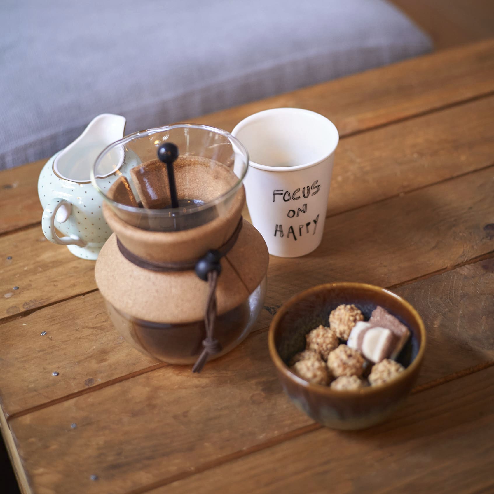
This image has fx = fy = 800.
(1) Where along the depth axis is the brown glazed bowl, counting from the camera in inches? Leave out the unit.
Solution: 21.1
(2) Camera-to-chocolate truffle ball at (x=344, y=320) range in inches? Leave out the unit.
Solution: 23.5
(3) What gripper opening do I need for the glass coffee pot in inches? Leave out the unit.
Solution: 4.6
